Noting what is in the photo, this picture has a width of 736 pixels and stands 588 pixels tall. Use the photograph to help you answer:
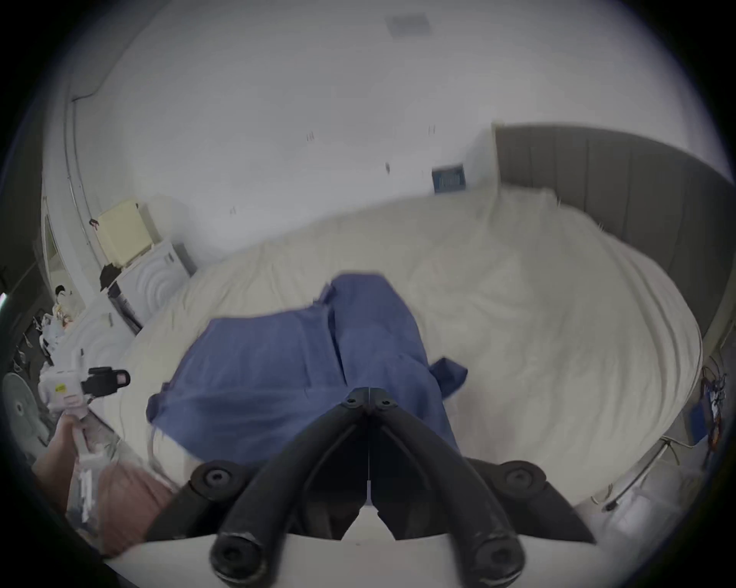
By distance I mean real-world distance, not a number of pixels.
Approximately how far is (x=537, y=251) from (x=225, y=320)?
0.840m

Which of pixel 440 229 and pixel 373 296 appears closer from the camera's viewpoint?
pixel 373 296

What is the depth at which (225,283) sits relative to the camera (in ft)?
2.709

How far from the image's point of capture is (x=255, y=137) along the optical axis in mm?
906

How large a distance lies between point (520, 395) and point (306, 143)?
50.73 inches

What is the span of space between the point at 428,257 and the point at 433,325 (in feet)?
0.731

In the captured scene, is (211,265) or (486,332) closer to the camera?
(486,332)

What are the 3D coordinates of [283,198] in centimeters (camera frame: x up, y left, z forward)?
(55.6, 48.8, 112.0)

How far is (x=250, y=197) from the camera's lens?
111.4 centimetres

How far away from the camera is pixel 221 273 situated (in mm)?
973

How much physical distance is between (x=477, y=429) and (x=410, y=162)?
1.154m

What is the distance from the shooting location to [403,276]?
481 mm

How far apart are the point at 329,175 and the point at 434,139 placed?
588 mm

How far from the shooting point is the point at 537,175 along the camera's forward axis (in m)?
0.563

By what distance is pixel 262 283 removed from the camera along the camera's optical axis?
0.697 m

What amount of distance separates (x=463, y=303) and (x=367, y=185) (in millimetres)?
938

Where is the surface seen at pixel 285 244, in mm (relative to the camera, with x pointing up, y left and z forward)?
(245, 407, 1011)

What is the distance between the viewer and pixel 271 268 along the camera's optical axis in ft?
2.579

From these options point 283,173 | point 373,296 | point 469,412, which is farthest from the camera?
point 283,173

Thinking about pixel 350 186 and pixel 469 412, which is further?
pixel 350 186

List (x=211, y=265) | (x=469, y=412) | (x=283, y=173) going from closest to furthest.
(x=469, y=412) < (x=283, y=173) < (x=211, y=265)

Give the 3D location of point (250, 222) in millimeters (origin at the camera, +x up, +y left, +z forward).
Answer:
(452, 739, 1206)

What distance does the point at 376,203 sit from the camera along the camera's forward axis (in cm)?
112.4
